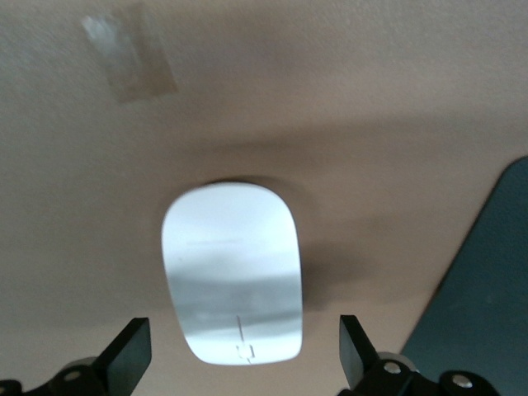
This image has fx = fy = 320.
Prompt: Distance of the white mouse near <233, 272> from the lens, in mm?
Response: 140 millimeters or so.

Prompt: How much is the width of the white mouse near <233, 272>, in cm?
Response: 5.9 centimeters

